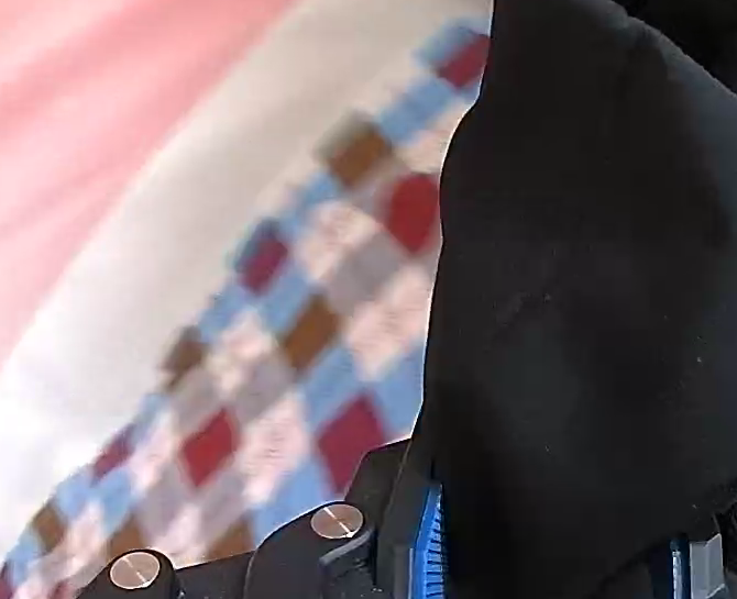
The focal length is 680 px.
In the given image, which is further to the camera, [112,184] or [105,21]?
[112,184]

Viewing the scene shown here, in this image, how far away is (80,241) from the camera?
0.710 metres

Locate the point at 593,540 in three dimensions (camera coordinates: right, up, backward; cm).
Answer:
(2.7, -3.1, -7.9)

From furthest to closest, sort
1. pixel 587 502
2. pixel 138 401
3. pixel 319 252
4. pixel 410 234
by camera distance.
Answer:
pixel 138 401, pixel 319 252, pixel 410 234, pixel 587 502

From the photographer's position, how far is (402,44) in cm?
71.2

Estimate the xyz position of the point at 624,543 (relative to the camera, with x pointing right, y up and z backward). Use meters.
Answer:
(0.030, -0.031, -0.076)

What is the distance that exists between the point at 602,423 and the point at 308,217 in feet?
2.102

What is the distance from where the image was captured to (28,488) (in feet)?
2.677

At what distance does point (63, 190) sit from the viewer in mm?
682

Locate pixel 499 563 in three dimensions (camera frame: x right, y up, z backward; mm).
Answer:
(17, -38, -90)

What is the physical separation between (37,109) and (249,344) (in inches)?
13.15

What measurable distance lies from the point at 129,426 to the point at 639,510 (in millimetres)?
787

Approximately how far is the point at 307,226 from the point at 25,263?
0.334 meters

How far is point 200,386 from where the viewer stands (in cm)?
71.5

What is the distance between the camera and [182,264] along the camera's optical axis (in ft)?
2.478

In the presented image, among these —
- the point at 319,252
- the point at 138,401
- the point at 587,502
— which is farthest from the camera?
the point at 138,401

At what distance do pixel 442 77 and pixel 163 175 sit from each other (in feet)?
1.054

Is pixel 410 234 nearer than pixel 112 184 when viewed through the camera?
Yes

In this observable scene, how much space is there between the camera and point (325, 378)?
22.88 inches

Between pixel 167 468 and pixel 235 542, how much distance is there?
165mm

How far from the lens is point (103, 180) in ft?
2.264

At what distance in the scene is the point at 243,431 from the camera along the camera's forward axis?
629mm

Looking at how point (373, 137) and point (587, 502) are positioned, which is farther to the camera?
point (373, 137)
